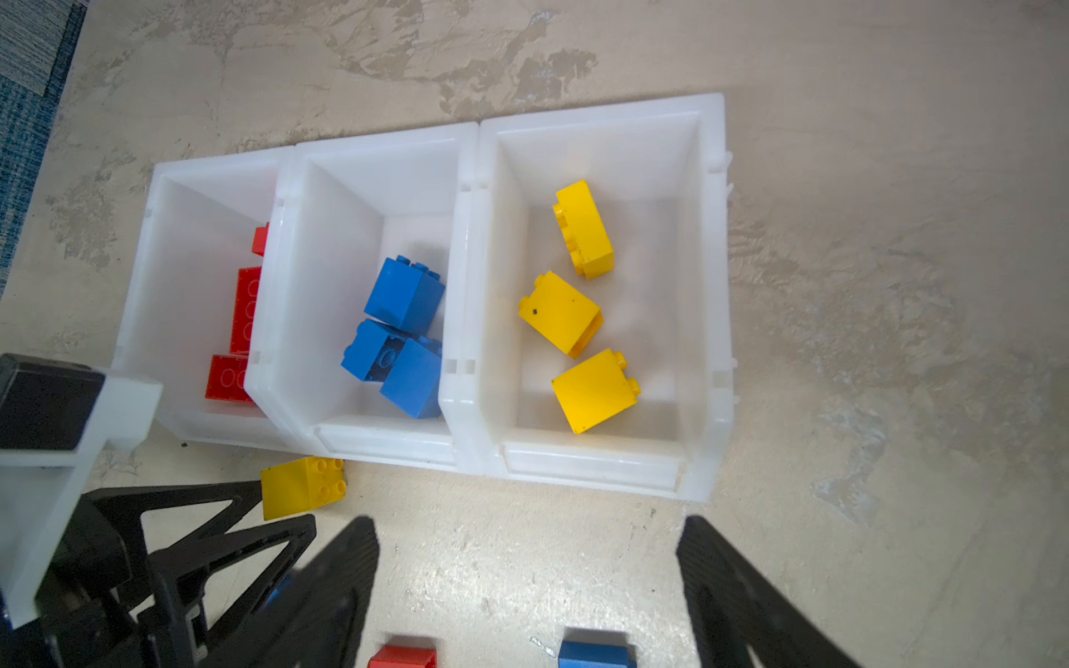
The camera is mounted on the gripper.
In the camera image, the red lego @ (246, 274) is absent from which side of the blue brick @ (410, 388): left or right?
right

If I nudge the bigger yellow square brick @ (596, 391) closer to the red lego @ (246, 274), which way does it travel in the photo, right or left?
left

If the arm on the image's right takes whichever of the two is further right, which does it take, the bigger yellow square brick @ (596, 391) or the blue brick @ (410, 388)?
the bigger yellow square brick

